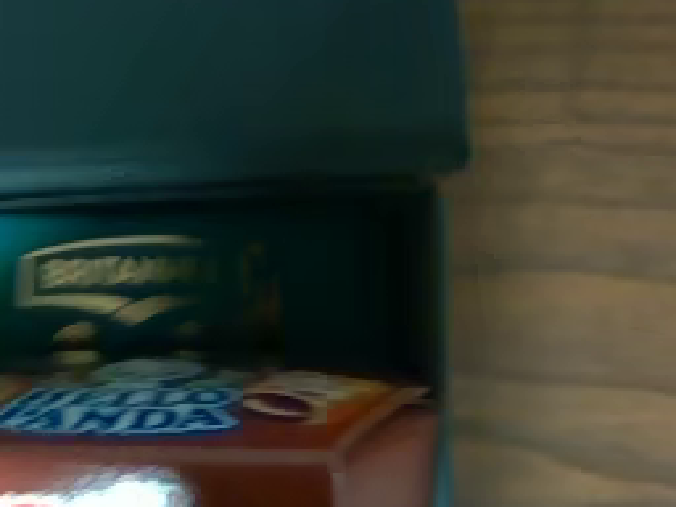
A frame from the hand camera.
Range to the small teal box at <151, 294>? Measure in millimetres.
approximately 138 millimetres

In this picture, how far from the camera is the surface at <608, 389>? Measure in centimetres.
approximately 19.6 centimetres

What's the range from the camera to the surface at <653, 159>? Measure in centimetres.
approximately 18.9 centimetres

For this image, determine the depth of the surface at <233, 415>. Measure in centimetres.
approximately 10.5 centimetres

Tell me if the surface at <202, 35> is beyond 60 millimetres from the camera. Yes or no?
yes

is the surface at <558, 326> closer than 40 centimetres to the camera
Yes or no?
yes

